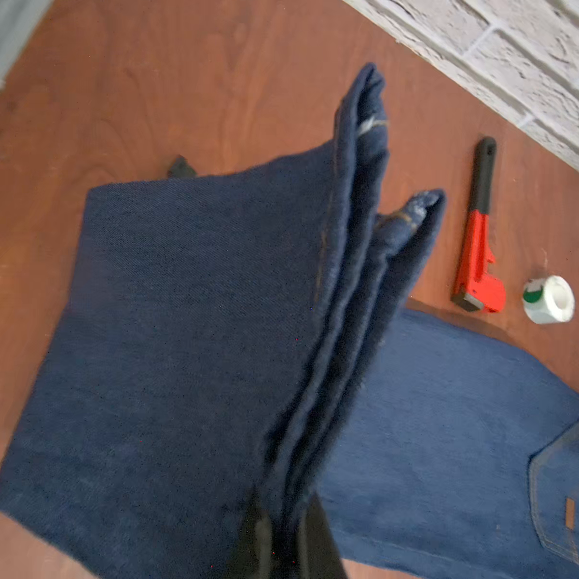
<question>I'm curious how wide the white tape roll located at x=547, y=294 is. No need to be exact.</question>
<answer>Probably around 64 mm.</answer>
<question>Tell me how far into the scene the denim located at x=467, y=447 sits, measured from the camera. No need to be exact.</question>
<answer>Around 338 mm.</answer>
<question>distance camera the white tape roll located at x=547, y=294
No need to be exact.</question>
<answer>Roughly 399 mm from the viewpoint.</answer>
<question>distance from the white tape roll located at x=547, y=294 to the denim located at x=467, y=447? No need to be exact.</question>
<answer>About 210 mm, straight-line.</answer>
